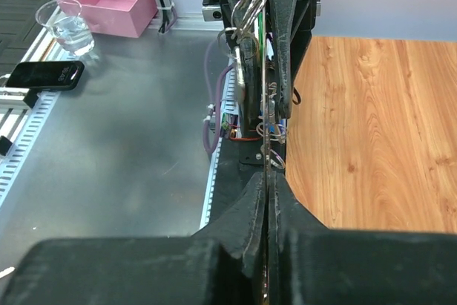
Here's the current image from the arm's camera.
To put the phone dead centre, is aiming the camera a bit more to the left the correct fix?
yes
One statement says the phone is right of the image centre; another says it is left. Which should be rejected, the second or the first?
the first
